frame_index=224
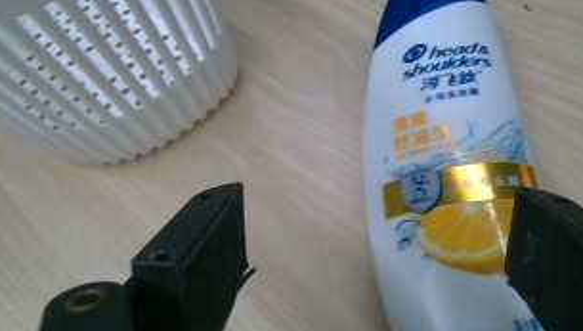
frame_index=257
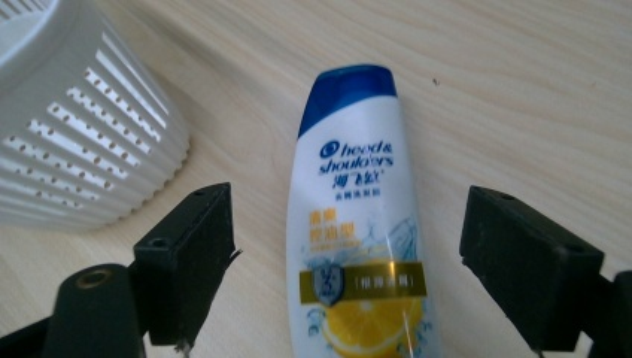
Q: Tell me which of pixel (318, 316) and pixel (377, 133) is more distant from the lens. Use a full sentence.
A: Depth comparison of pixel (318, 316) and pixel (377, 133): the farther is pixel (377, 133).
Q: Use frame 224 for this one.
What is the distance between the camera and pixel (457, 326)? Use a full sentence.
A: The camera is separated from pixel (457, 326) by 4.5 inches.
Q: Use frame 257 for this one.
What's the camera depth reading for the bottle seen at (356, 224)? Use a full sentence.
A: The range from the camera to the bottle seen at (356, 224) is 5.2 inches.
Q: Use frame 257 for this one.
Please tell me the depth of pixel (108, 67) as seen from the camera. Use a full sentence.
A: Pixel (108, 67) sits 4.6 inches from the camera.
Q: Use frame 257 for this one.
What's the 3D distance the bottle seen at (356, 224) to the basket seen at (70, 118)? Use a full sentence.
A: distance from the bottle seen at (356, 224) to the basket seen at (70, 118) is roughly 4.5 inches
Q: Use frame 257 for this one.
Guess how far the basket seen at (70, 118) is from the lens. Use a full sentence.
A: Relative to the camera, the basket seen at (70, 118) sits at a depth of 4.6 inches.
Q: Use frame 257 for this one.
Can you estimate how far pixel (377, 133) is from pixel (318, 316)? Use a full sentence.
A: Measured in 3D, the distance from pixel (318, 316) to pixel (377, 133) is 3.2 inches.
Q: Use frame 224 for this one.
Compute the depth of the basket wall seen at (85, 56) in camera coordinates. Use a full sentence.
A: The camera is separated from the basket wall seen at (85, 56) by 5.7 inches.
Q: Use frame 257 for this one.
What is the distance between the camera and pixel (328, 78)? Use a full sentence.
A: The estimated depth of pixel (328, 78) from the camera is 6.4 inches.
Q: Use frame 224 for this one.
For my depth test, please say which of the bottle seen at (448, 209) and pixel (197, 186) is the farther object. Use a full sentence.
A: Seen from the camera, of the bottle seen at (448, 209) and pixel (197, 186) the further one is pixel (197, 186).
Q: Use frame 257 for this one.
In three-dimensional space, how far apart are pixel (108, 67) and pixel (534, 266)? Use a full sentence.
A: A string stretched from pixel (108, 67) to pixel (534, 266) would measure 5.7 inches.
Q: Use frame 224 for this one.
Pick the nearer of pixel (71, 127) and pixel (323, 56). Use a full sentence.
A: Comparing pixel (71, 127) and pixel (323, 56), the smaller distance from the camera belongs to pixel (71, 127).
